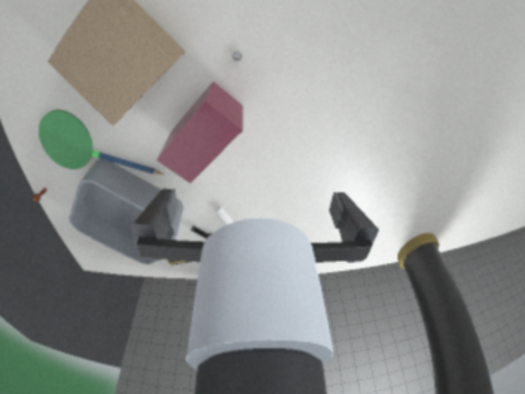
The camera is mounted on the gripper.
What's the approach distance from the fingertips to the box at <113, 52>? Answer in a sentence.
Ignoring sideways offset, the box at <113, 52> is ahead of the fingertips along the tool axis by 91 millimeters.
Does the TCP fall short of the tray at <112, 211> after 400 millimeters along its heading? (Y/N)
N.
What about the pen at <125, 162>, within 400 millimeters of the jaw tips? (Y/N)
Y.
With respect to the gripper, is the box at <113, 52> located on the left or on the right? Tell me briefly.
The box at <113, 52> lies to the gripper's left.
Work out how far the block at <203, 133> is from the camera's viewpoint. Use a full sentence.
The distance from the camera to the block at <203, 133> comes out to 251 millimeters.
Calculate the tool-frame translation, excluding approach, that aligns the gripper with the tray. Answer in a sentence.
The sideways and vertical offset from the gripper's axis to the tray is 209 millimeters to the left and 154 millimeters down.
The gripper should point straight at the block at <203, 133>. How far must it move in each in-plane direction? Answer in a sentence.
Lining the jaws up with the block at <203, 133> requires a translation of 45 millimeters to the left and 10 millimeters up.
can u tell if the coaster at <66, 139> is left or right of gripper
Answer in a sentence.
With respect to the fingers, the coaster is located on the left.
